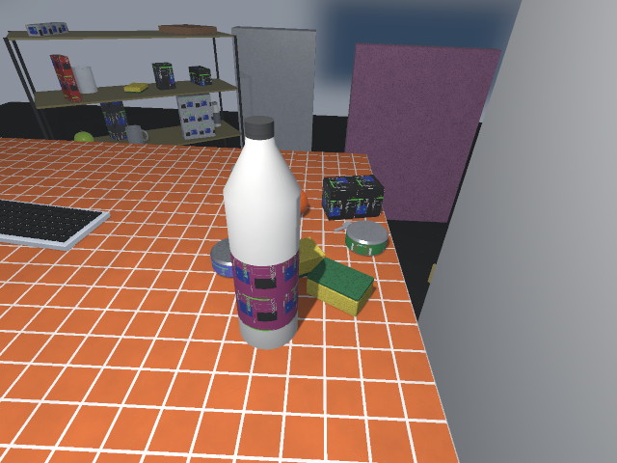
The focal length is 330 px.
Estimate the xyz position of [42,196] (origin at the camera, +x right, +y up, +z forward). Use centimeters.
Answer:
(-64.6, 8.6, 81.4)

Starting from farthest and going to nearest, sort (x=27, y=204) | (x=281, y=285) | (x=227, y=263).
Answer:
(x=27, y=204) → (x=227, y=263) → (x=281, y=285)

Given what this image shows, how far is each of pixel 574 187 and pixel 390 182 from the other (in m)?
1.718

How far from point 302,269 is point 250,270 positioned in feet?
0.679

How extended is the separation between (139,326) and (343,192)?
0.463 m

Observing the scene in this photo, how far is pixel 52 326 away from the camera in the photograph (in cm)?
49.8

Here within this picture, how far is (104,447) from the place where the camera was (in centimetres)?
36.8

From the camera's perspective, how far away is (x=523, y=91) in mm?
856

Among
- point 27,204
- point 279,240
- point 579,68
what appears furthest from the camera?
point 27,204

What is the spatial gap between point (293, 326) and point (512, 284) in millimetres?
670

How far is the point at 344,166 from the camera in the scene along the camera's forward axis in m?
1.028

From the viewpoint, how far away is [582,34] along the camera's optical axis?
673 millimetres

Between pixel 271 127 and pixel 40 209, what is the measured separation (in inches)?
26.76

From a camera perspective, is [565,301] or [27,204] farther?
[27,204]

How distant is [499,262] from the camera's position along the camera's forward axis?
92.8 cm

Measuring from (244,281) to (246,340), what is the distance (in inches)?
4.81

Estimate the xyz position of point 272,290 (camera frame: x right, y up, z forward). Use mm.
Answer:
(-45, -73, 415)

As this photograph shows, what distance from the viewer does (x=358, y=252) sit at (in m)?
0.661

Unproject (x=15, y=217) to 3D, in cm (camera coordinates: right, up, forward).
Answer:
(-61.9, 3.0, 70.7)

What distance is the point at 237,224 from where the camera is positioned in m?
0.366

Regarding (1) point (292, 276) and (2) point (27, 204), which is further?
(2) point (27, 204)

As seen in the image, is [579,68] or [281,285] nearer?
[281,285]

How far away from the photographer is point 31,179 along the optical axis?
883 mm
